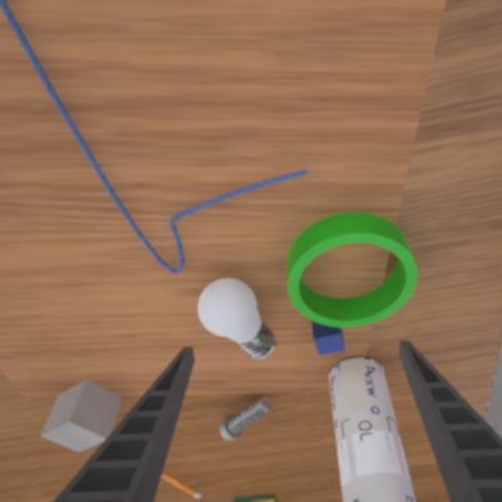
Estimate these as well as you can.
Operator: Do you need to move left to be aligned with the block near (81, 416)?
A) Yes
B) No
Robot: A)
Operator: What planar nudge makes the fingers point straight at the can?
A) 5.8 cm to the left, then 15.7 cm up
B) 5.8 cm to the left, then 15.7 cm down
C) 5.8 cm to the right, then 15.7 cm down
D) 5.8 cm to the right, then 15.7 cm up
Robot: C)
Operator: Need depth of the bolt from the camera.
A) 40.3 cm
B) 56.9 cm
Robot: A)
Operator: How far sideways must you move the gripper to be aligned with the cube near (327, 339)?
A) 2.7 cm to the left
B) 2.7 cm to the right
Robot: B)
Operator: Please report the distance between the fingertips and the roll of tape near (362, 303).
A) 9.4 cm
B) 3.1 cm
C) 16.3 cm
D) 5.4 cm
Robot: C)
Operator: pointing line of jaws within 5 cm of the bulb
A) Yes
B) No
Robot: B)
